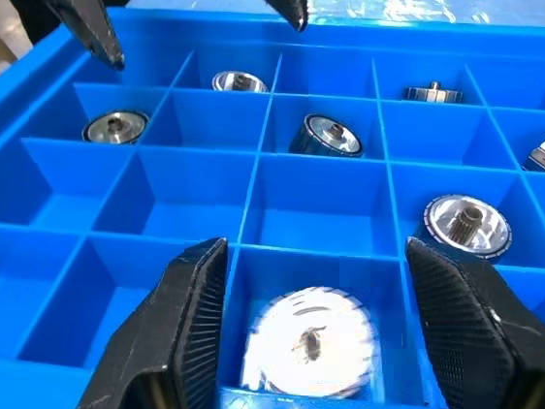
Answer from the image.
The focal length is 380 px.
Between the spot at (311,66) and the roller at (308,343), the one closer to the camera is the roller at (308,343).
The spot at (380,298) lies at roughly 5.4 inches from the camera.
The spot at (101,326) sits 5.4 inches from the camera.
From the lens, the spot at (279,243) is about 6.6 inches away.
Relative to the camera, the spot at (214,350) sits at a depth of 3.1 inches.
The estimated depth of the spot at (496,224) from the camera is 5.8 inches.
The estimated depth of the spot at (327,378) from the camera is 4.3 inches.
